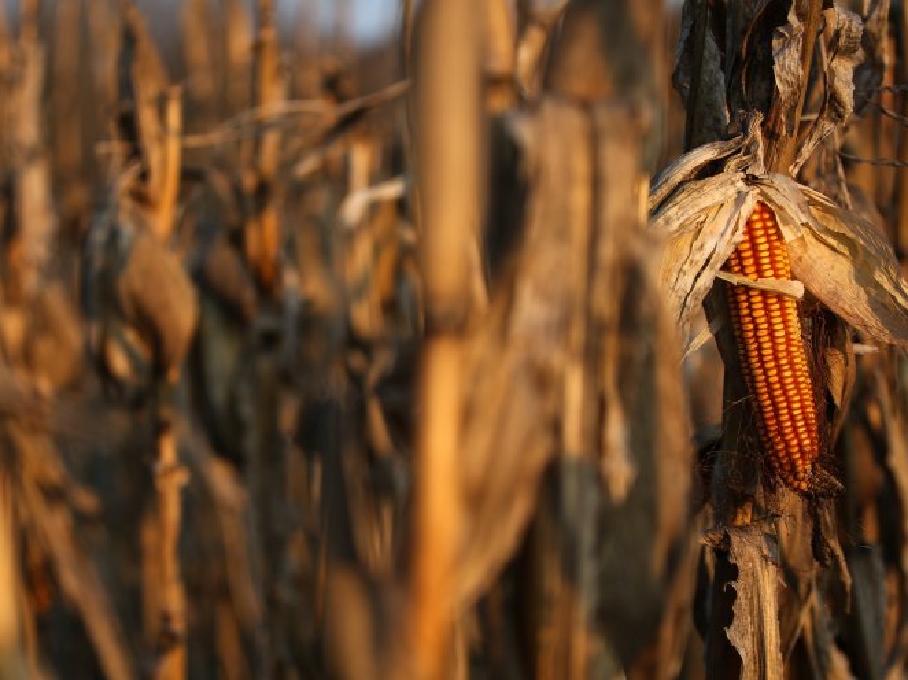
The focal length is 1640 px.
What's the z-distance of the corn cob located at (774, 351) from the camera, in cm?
Roughly 101.8 centimeters
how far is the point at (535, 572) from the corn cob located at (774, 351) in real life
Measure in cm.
Roughly 30.9 centimeters
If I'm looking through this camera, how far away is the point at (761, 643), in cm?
Roughly 109.6 centimeters
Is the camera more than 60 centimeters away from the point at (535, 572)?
Yes
